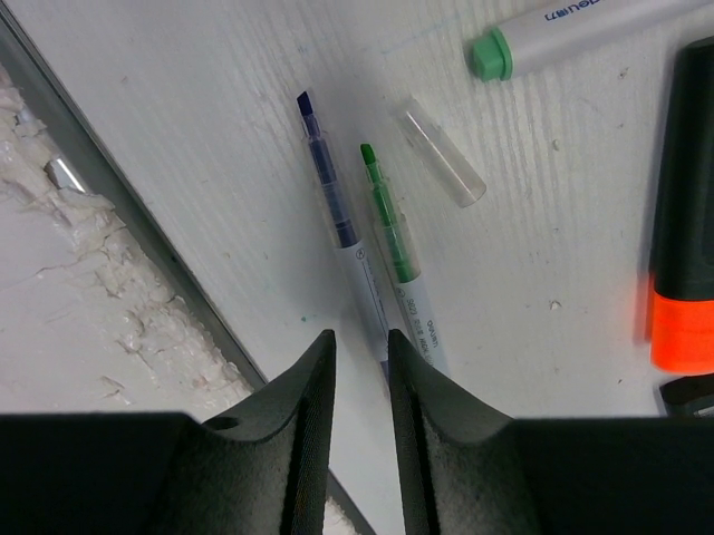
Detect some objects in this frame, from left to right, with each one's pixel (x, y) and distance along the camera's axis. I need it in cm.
- blue marker pen: [351, 253], 13.8 cm
- green marker pen: [393, 233], 13.7 cm
- clear plastic cap: [436, 151], 12.3 cm
- white marker with green end: [526, 44], 10.4 cm
- black and orange marker: [683, 303], 13.5 cm
- black plastic part: [693, 396], 16.5 cm

